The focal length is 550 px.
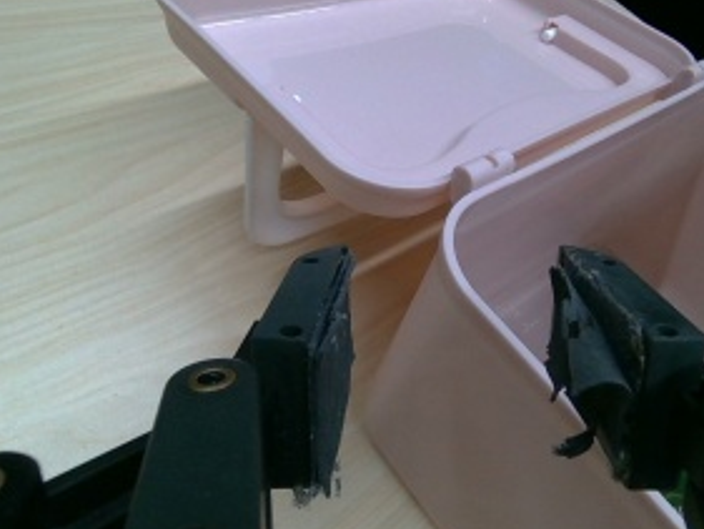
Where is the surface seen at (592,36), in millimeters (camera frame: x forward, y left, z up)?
(282, -131, 124)

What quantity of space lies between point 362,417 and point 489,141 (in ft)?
0.429

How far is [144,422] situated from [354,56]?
0.180 meters

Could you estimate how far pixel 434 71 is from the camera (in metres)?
0.253

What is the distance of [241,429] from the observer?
63mm

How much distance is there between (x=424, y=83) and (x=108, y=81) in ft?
0.645

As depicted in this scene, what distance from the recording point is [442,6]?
29.9cm

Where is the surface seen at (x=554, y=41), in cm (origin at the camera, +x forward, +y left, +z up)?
(28.9, -11.2, 12.3)

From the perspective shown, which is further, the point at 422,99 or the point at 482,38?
the point at 482,38

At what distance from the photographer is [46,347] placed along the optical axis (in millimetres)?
236

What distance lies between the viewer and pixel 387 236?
1.003 feet

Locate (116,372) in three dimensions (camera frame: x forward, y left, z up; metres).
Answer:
(0.236, 0.097, -0.045)

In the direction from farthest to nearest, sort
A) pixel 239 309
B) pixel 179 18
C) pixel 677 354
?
pixel 239 309 > pixel 179 18 > pixel 677 354

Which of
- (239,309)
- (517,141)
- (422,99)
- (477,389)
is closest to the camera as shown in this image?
(477,389)

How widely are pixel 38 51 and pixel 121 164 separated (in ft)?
0.332

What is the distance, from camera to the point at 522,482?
0.152 m

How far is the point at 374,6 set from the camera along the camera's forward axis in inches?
11.05

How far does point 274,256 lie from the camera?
284mm

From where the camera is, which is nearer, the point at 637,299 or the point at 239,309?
the point at 637,299

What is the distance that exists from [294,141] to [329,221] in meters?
0.102

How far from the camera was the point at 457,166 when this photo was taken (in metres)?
0.158

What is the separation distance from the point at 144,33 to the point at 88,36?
32 mm

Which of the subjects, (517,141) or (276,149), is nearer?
(517,141)
